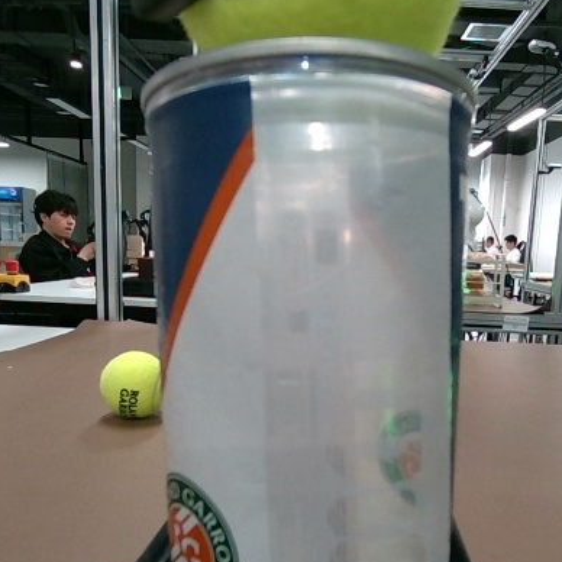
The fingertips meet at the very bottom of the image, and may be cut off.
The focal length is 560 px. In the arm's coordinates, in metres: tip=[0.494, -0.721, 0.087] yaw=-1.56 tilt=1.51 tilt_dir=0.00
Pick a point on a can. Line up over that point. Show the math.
Can: at (309, 155)
Where the gripper would land: below the picture
Offset right in the picture ≈ 0.000 m
Offset up in the picture ≈ -0.054 m (measured in the arm's xy plane; from this camera angle, the point appears above the landing spot)
Picture right, in the arm's axes = (cos(yaw), sin(yaw)) = (cos(-1.56), sin(-1.56)) = (0.011, -1.000)
Picture up, in the arm's axes = (-sin(yaw), cos(yaw)) = (1.000, 0.011)
Move = offset right × picture right + offset up × picture up = 0.000 × (0.011, -1.000) + (-0.054) × (1.000, 0.011) = (-0.054, -0.001) m
Target = tip + move = (0.494, -0.721) + (-0.054, -0.001) = (0.440, -0.722) m
Length of the move = √((-0.054)² + (-0.001)²) = 0.054 m
Lined up already (within 0.02 m)? 0.054 ≥ 0.02, so no
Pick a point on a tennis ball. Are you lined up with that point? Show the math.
Tennis ball: at (129, 383)
Where the gripper would land: below the picture
Offset right in the picture ≈ -0.202 m
Offset up in the picture ≈ 0.386 m
Picture right, in the arm's axes = (cos(yaw), sin(yaw)) = (cos(-1.56), sin(-1.56)) = (0.011, -1.000)
Picture up, in the arm's axes = (-sin(yaw), cos(yaw)) = (1.000, 0.011)
Move = offset right × picture right + offset up × picture up = -0.202 × (0.011, -1.000) + 0.386 × (1.000, 0.011) = (0.384, 0.206) m
Target = tip + move = (0.494, -0.721) + (0.384, 0.206) = (0.878, -0.515) m
Length of the move = √(0.384² + 0.206²) = 0.436 m
Lined up (within 0.02 m)? 0.436 ≥ 0.02, so no
